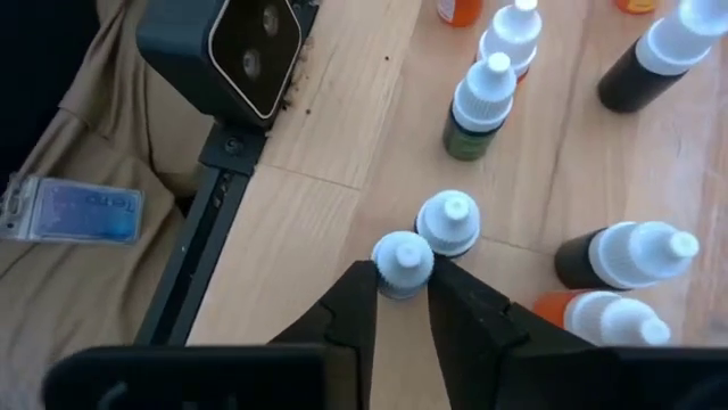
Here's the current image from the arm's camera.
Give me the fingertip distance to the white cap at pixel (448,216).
0.026 metres.
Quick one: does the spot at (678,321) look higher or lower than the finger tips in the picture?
Lower.
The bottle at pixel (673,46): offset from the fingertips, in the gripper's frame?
0.082 metres right, 0.062 metres up and 0.024 metres forward.
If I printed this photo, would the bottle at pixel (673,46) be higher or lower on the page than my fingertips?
Higher.
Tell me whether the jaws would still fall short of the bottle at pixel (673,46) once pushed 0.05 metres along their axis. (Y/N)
N.
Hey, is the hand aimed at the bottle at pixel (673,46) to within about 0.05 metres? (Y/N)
N.
